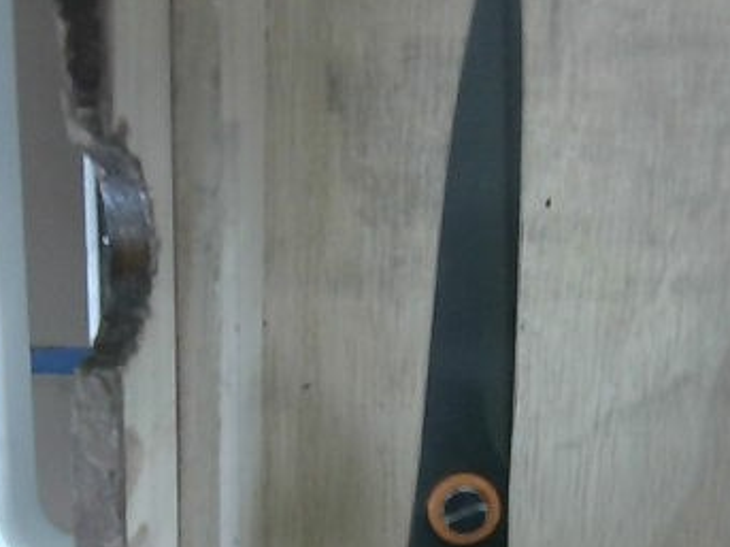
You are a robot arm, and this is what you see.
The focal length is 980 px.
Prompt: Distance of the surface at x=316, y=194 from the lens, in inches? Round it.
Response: 9 in

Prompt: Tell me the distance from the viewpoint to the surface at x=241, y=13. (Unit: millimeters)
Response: 210 mm

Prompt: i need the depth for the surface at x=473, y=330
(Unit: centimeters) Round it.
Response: 14 cm

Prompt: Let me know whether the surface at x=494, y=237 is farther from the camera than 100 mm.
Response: Yes

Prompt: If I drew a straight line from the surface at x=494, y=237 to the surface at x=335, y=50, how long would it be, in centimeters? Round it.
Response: 10 cm

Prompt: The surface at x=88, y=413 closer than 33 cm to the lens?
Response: Yes

